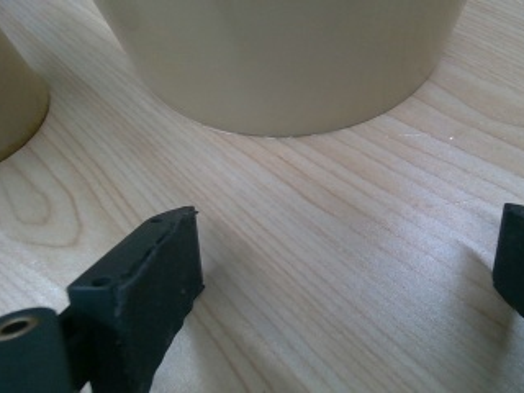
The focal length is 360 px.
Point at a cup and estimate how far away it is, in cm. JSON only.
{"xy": [271, 67], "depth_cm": 9.7}
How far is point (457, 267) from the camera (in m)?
0.101
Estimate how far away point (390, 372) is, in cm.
8.8
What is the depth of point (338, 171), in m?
0.117
